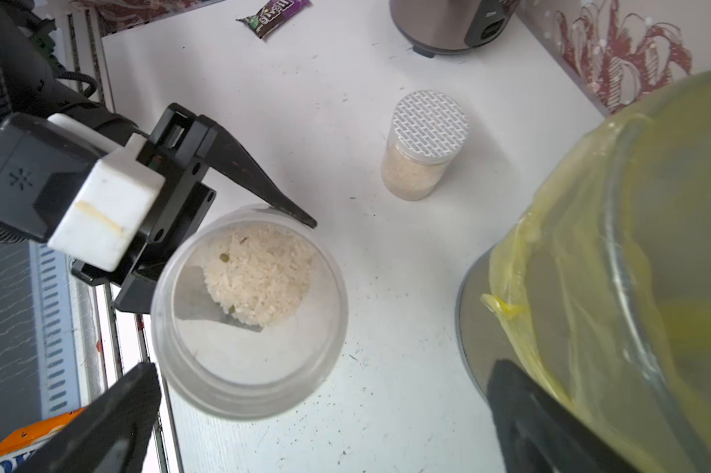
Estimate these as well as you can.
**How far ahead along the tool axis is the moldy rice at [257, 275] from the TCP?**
0.084 m

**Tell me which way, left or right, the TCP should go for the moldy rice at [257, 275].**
left

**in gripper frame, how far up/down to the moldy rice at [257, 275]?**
down: 0.037 m

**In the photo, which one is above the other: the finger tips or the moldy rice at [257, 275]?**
the moldy rice at [257, 275]

